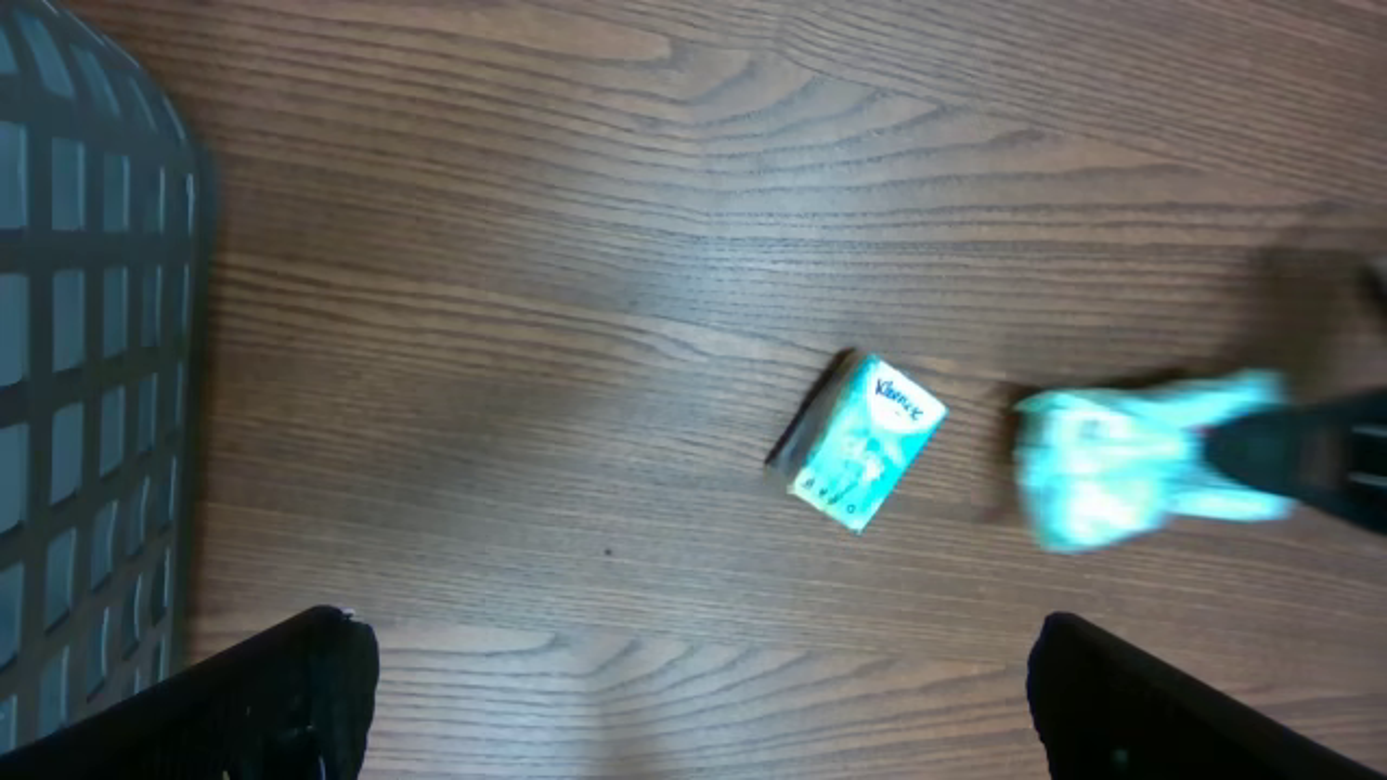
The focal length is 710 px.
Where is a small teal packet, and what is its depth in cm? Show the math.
Location: (859, 434)
Opposite edges: (810, 501), (903, 375)
Span in pixels = √((903 − 810)² + (501 − 375)²) = 157 px
Real span ≈ 7.2 cm
Distance from the camera = focal length × real span ÷ span in pixels = 710 × 7.2 ÷ 157 = 32.6 cm
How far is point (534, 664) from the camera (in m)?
0.35
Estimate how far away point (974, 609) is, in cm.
38.6
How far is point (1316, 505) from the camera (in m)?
0.30
